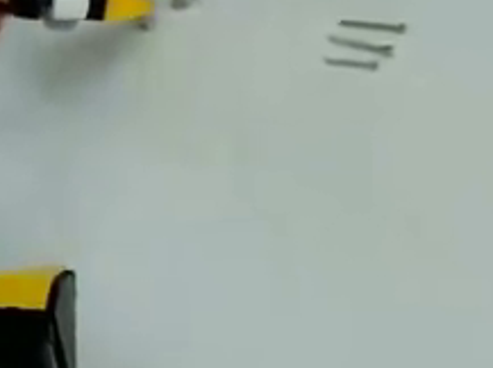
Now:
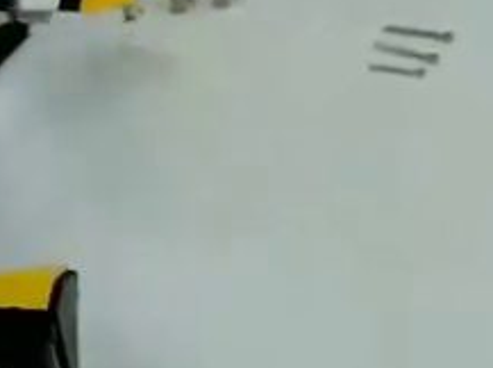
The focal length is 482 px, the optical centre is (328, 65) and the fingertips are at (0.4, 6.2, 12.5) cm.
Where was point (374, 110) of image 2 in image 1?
[336, 106]
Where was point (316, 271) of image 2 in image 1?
[289, 264]
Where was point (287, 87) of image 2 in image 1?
[249, 84]
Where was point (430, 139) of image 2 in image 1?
[390, 131]
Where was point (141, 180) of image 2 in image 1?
[115, 181]
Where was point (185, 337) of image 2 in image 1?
[168, 336]
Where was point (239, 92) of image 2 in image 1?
[203, 91]
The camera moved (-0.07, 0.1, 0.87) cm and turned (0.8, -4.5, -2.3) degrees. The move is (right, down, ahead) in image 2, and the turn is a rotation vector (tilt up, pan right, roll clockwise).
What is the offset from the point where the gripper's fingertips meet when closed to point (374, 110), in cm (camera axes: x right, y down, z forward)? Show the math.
Match in image 1: (336, 106)
Lens distortion: small
Corrected for the turn = (336, 106) rotated by (-0.8, 4.5, 2.3) degrees = (372, 114)
Parallax in y = 114 - 110 = 4 px, too small to triangulate
Depth: about 28.9 cm
Right of the camera = (x - centre x) * depth / focal length = (374 - 328) * 28.9 / 482 = 2.8 cm
Down from the camera = (y - centre y) * depth / focal length = (110 - 65) * 28.9 / 482 = 2.7 cm
Offset = (right, down, depth) - fingertips = (2.8, 2.7, 28.9) - (0.4, 6.2, 12.5) = (2.4, -3.5, 16.4) cm
Between the fingers? no
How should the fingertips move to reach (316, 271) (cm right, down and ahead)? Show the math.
Match in image 1: (289, 264)
Lens distortion: too large to triangulate
Depth: about 21.2 cm
Right of the camera: about -0.5 cm
Down from the camera: about 9.7 cm
Offset = (right, down, depth) - fingertips = (-0.5, 9.7, 21.2) - (0.4, 6.2, 12.5) = (-0.9, 3.5, 8.7) cm
Between the fingers? no
